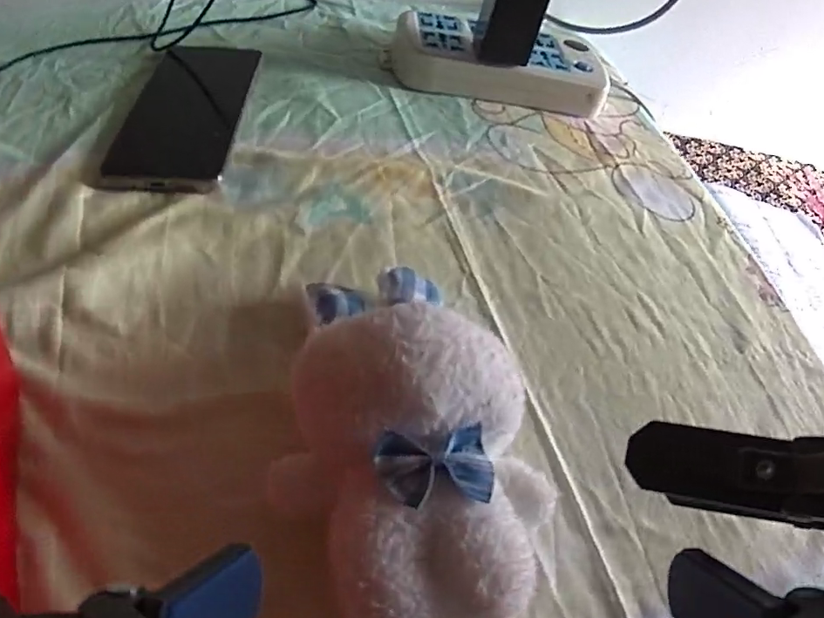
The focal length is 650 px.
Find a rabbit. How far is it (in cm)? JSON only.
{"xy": [410, 478], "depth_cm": 20.5}
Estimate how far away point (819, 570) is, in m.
0.280
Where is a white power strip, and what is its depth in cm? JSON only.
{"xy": [498, 87], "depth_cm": 43.9}
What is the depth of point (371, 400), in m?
0.197
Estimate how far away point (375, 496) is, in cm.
20.5
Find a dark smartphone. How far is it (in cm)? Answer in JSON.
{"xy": [181, 118], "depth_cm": 34.0}
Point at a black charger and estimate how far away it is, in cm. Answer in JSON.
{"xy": [518, 15], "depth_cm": 39.0}
